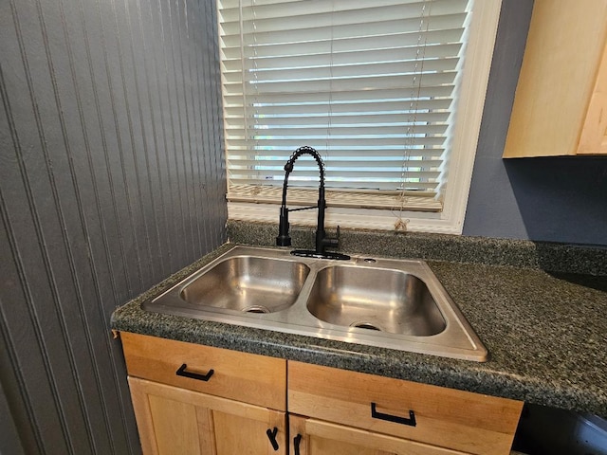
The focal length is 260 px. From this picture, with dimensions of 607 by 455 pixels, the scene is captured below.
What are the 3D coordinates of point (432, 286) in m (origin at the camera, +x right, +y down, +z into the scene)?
(0.42, 0.19, 0.84)

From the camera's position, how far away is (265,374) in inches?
24.3

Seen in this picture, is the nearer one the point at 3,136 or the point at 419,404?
the point at 3,136

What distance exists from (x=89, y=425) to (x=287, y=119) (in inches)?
45.1

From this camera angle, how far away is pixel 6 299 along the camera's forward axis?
43 cm

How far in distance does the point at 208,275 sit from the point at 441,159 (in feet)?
3.27

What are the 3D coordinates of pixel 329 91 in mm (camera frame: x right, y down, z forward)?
(105, -549, 1043)

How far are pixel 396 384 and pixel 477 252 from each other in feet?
2.32

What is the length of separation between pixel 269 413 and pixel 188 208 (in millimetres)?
688

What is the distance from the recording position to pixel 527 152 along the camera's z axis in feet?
2.57

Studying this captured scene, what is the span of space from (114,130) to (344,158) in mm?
800

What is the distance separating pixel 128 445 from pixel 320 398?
0.59m

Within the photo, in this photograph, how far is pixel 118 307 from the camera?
2.19 feet

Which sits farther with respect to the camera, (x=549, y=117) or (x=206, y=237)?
(x=206, y=237)

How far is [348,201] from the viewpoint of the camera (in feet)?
3.70

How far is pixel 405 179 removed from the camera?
107cm

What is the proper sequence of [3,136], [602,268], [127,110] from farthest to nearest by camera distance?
[602,268]
[127,110]
[3,136]

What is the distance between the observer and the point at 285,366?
595 mm

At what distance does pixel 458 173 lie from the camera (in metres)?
0.98

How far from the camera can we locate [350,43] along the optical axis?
38.7 inches

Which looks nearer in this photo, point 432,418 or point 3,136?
point 3,136

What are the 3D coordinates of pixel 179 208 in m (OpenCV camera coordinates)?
(-0.42, -0.07, 0.88)

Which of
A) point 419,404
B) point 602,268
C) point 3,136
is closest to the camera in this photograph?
point 3,136
